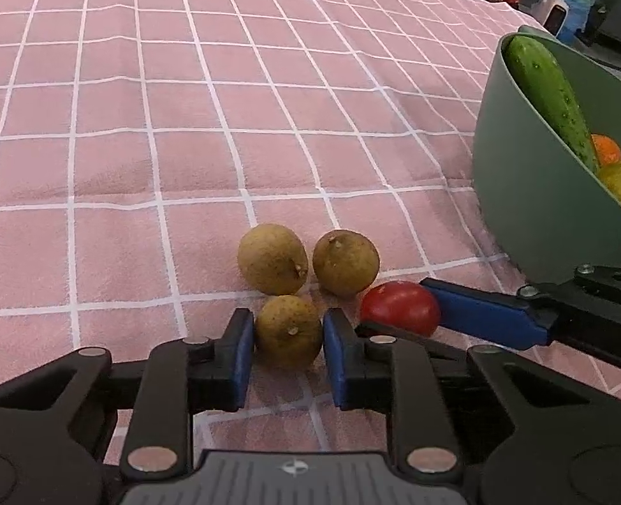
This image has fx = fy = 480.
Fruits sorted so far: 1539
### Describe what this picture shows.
Black grippers with blue pads are close to small round brown fruits and a red one on a pink checked cloth, beside a green container holding produce.

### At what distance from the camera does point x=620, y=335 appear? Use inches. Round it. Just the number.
5

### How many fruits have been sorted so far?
1539 fruits

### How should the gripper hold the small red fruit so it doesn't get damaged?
Hold it gently with light pressure, since its skin could split if squeezed hard.

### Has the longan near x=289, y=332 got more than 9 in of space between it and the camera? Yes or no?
no

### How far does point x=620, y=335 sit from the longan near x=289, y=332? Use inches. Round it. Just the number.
4

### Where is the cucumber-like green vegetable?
It is inside the green container on the right.

